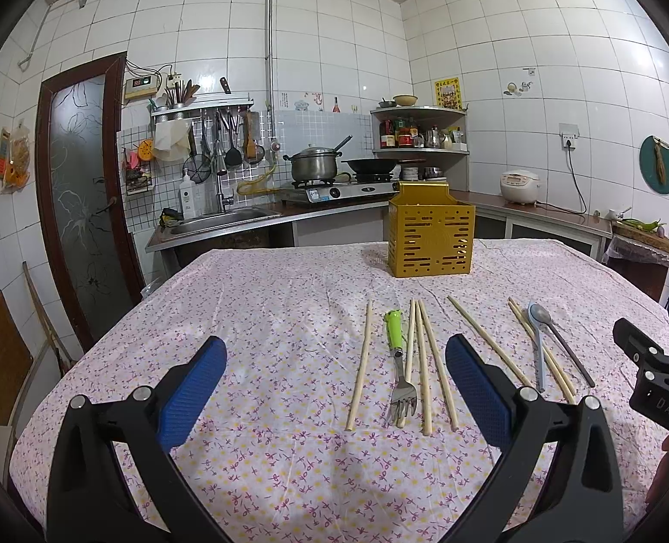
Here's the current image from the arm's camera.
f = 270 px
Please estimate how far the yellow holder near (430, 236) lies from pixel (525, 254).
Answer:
314 mm
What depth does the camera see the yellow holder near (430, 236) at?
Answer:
447 mm
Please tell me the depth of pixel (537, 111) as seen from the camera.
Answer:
1139 mm
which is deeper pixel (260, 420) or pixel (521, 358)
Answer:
pixel (521, 358)
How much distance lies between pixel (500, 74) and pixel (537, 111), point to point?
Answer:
398 mm
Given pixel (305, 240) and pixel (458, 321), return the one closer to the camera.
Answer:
pixel (458, 321)
